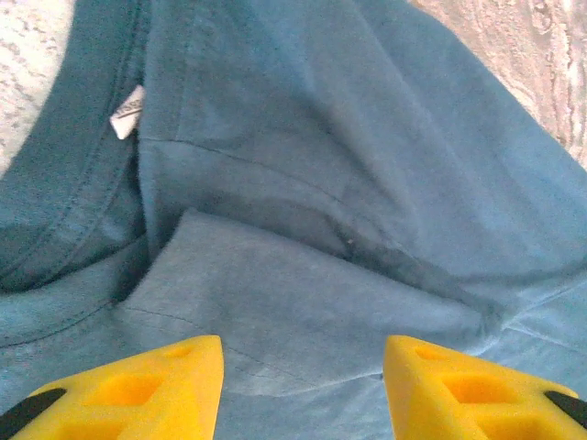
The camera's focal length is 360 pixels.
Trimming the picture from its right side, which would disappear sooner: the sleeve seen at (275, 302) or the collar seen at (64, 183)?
The sleeve.
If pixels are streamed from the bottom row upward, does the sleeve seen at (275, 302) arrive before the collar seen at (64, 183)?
Yes.
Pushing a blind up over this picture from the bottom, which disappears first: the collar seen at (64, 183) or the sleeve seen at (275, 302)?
The sleeve.
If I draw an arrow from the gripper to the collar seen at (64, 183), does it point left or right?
Left.
